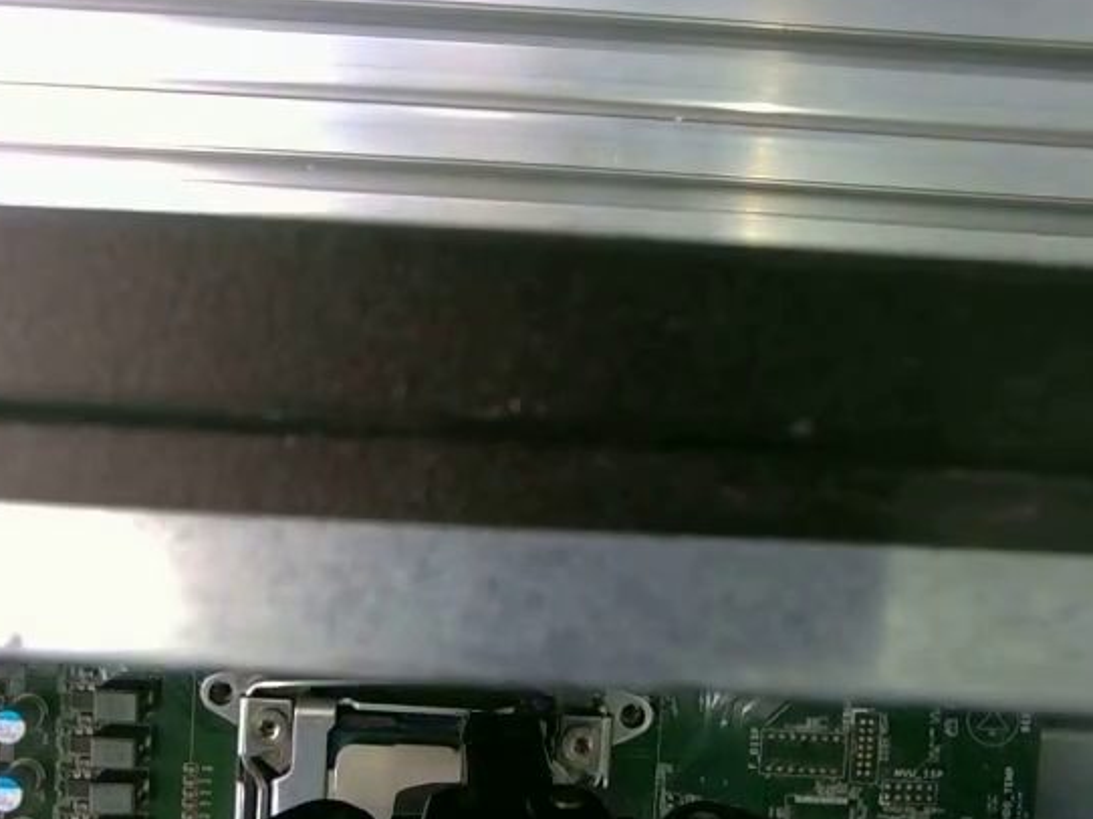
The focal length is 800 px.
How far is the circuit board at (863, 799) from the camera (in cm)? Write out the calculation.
True size ≈ 9.9 cm
Edge pixels: (614, 782), (1030, 811)
Size in pixels = sqrt((1030 - 614)^2 + (811 - 782)^2) = 417 px
Distance from the camera = focal length * true size / size in pixels = 800 * 9.9 / 417 = 19.0 cm
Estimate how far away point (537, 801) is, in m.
0.109
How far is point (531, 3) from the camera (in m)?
0.198
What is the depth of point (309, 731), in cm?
17.7
